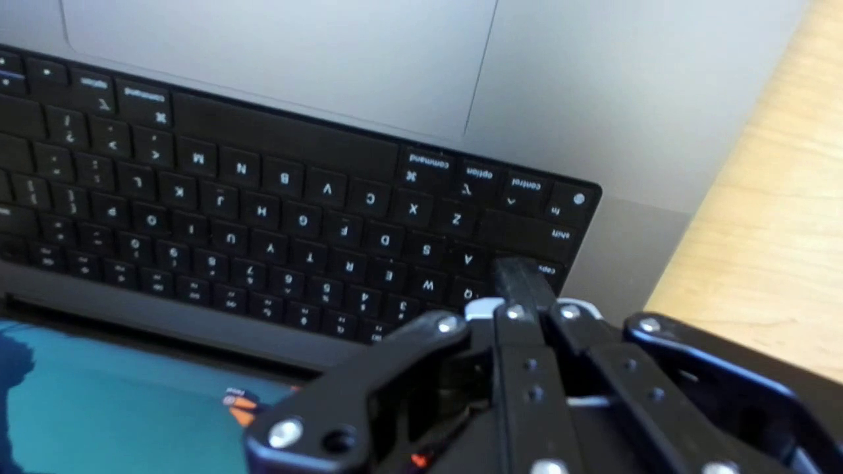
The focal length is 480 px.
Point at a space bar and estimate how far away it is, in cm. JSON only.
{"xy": [235, 126], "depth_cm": 20.0}
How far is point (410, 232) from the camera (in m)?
0.22
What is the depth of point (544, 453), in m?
0.07
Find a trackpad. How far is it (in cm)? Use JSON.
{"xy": [370, 60], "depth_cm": 18.1}
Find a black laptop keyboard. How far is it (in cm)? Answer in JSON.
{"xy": [200, 199], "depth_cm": 22.1}
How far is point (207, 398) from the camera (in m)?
0.23
